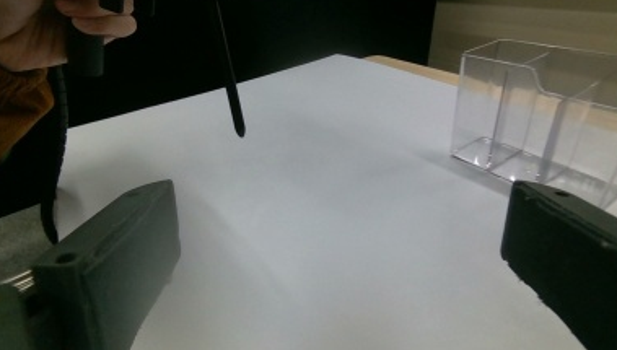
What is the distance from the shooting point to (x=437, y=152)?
35.5cm

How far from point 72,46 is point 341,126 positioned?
10.74 inches

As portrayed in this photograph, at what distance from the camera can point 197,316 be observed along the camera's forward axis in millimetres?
221

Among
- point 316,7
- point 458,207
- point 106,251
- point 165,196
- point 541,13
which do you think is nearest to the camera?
point 106,251

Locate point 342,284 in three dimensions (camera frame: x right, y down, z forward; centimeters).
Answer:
(2.2, 7.1, 23.2)

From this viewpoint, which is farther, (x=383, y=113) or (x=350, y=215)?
(x=383, y=113)

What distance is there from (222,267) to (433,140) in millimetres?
251

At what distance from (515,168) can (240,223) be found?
23.3 centimetres

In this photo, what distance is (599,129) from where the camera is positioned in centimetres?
23.0

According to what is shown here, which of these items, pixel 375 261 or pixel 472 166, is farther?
pixel 472 166

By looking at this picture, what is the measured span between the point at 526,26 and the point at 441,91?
3.757ft

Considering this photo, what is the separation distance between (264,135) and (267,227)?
0.163 meters

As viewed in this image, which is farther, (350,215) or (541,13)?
(541,13)

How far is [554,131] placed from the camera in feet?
0.834

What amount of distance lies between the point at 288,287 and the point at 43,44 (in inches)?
9.86

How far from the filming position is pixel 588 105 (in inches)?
9.04

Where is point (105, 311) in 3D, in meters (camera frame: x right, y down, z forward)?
(-0.035, 0.024, 0.061)

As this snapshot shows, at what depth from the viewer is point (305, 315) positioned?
0.216m

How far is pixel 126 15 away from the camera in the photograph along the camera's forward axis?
25.9 cm

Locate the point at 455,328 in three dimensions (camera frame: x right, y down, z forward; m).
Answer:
(0.083, 0.086, 0.200)

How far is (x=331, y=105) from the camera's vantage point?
479 millimetres

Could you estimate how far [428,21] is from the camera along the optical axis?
132.8 centimetres

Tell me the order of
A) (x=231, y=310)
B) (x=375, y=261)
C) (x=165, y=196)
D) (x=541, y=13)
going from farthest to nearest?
1. (x=541, y=13)
2. (x=375, y=261)
3. (x=231, y=310)
4. (x=165, y=196)
